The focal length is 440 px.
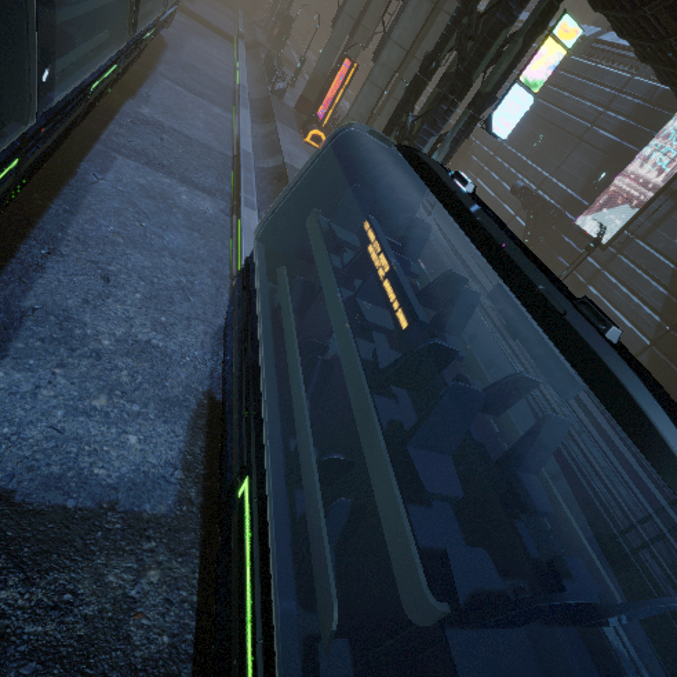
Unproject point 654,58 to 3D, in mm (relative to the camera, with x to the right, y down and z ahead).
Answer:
(9884, -8779, 13409)

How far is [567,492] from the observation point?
39.8 feet

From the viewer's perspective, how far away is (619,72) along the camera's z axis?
2338 cm

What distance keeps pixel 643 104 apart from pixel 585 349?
2571 cm

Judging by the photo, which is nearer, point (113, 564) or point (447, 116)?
point (113, 564)

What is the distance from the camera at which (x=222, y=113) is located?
24.5 metres

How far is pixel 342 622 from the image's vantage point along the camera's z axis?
186 inches

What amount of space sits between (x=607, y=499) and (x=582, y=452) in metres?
1.81

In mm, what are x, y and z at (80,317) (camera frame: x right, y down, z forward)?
(-5254, -438, 9041)

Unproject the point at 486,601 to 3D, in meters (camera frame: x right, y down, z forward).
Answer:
(0.99, 1.75, 3.00)

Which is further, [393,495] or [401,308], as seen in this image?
[401,308]

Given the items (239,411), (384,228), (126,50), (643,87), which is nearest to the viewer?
(239,411)

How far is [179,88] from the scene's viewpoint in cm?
2361

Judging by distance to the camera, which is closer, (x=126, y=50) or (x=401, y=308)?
(x=401, y=308)

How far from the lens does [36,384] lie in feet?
24.8

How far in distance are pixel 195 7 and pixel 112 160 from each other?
46569 millimetres

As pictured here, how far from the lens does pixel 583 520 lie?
11.6 m

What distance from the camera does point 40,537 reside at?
6.08 m

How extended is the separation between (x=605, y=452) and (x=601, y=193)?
43.9 ft

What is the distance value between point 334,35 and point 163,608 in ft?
102

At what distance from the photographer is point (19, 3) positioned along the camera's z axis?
6059mm

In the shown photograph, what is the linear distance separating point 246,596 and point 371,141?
669 cm

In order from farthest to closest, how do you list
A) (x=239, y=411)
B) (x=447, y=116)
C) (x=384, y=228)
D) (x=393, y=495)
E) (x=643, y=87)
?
(x=643, y=87)
(x=447, y=116)
(x=384, y=228)
(x=239, y=411)
(x=393, y=495)
